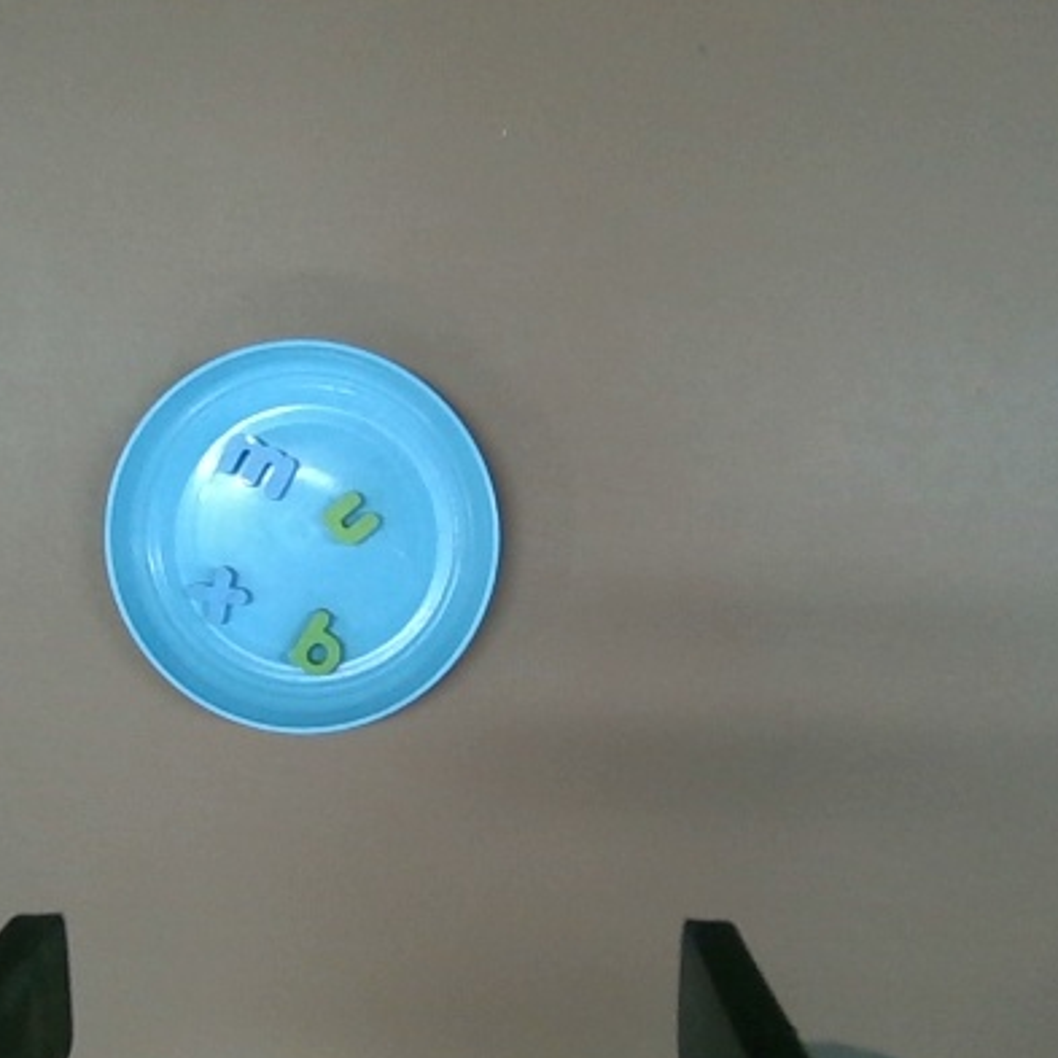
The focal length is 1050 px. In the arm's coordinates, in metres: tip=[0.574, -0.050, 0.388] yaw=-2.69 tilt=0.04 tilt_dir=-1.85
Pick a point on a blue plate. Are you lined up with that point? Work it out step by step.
Blue plate: at (407, 615)
Going straight down, the gripper lands at: (401, 662)
Gap right in the image: about 0.004 m
Gap up in the image: about 0.025 m
Image right, in the arm's axes = (cos(yaw), sin(yaw)) = (cos(-2.69), sin(-2.69)) = (-0.900, -0.436)
Image up, in the arm's axes = (-sin(yaw), cos(yaw)) = (0.436, -0.900)
Move = gap right * image right + gap up * image up = 0.004 * (-0.900, -0.436) + 0.025 * (0.436, -0.900) = (0.007, -0.024) m
New position = tip + move = (0.574, -0.050) + (0.007, -0.024) = (0.581, -0.074) m
Length of the move = sqrt(0.007^2 + (-0.024)^2) = 0.025 m
Lined up (within 0.02 m)? 0.025 >= 0.02, so no
